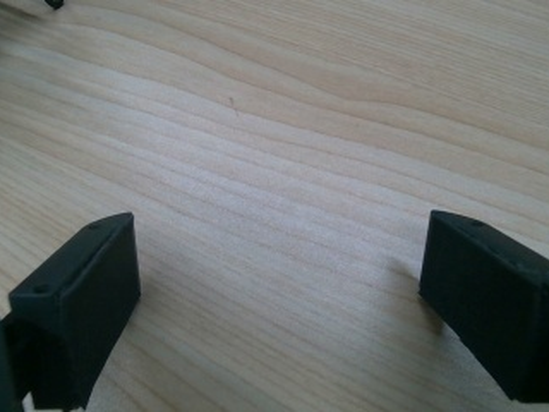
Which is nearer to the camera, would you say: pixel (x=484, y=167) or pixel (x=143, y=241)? pixel (x=143, y=241)
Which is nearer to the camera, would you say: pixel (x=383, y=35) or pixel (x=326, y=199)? pixel (x=326, y=199)
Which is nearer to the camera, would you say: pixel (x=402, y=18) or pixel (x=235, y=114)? pixel (x=235, y=114)
